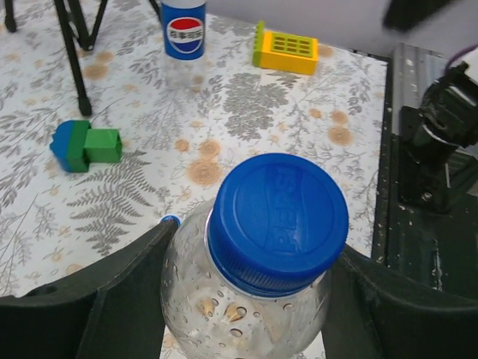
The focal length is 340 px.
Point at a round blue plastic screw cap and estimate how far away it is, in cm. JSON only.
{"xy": [279, 224], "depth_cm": 6.8}
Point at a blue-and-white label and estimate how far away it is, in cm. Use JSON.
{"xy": [183, 28], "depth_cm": 43.9}
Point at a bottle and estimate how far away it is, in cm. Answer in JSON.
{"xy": [248, 259], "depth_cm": 6.4}
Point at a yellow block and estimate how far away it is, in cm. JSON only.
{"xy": [281, 62], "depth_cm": 57.9}
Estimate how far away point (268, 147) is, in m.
0.492
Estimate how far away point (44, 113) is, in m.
0.481
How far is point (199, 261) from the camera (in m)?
0.098
